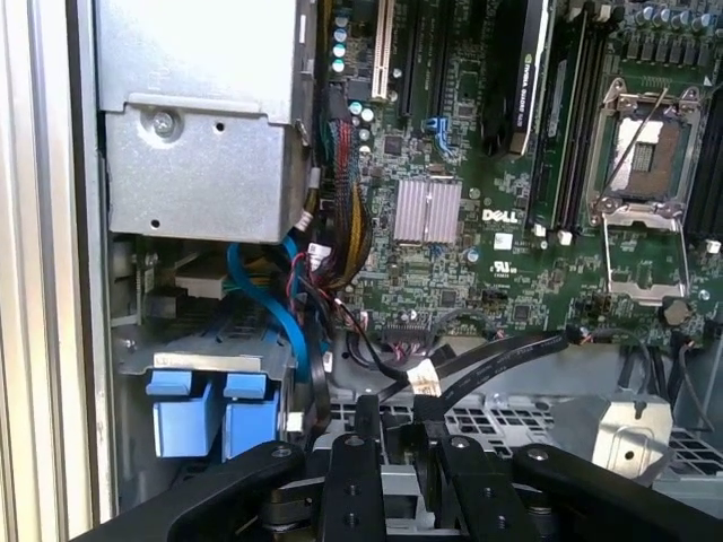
<question>Find the distance between the point at <301, 202> and the camera. A rough figure will do.</question>
<answer>27 centimetres.</answer>
<question>Find the distance between the point at <322, 361> and the camera. A rough figure will do.</question>
<answer>23 centimetres.</answer>
<question>Find the distance between the point at <11, 335> and the camera. A rough figure will do.</question>
<answer>33 centimetres.</answer>
